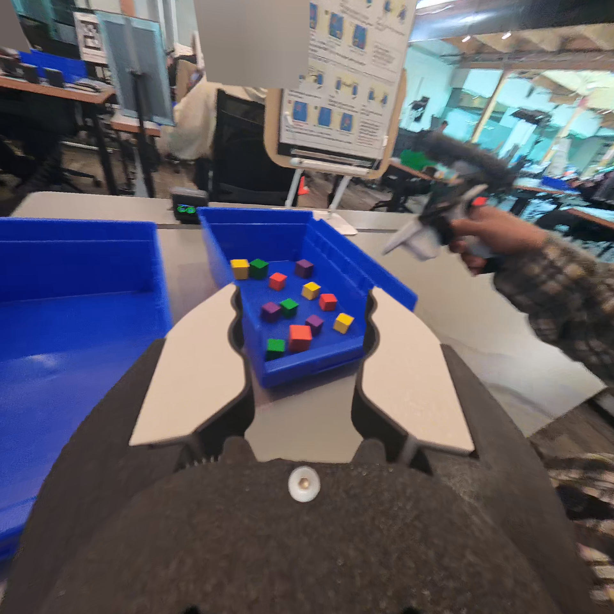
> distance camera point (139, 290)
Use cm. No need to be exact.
37
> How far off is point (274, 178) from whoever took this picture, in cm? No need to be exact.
138
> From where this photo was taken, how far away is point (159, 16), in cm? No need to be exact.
478
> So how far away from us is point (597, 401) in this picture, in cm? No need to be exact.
148
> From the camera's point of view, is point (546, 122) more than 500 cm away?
No
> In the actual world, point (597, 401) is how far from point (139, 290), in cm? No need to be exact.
228
